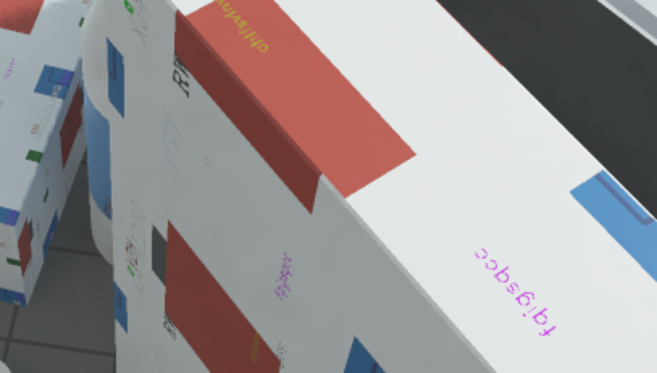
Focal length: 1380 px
Q1. Estimate how far from the lens the laptop near 641,73 is. Give it in cm.
A1. 47.1 cm

Q2. Find the distance between pixel 404,352 and the camera. Give it in cm.
A2. 31.2 cm

Q3. For this image, determine the depth of pixel 126,86. Give it in cm.
A3. 37.5 cm

Q4. Is pixel 470,349 nearer to the point the photo was taken from than pixel 173,357?
A4. yes

Q5. So how far is pixel 607,138 from pixel 407,170 (cm)?
A5. 23.7 cm

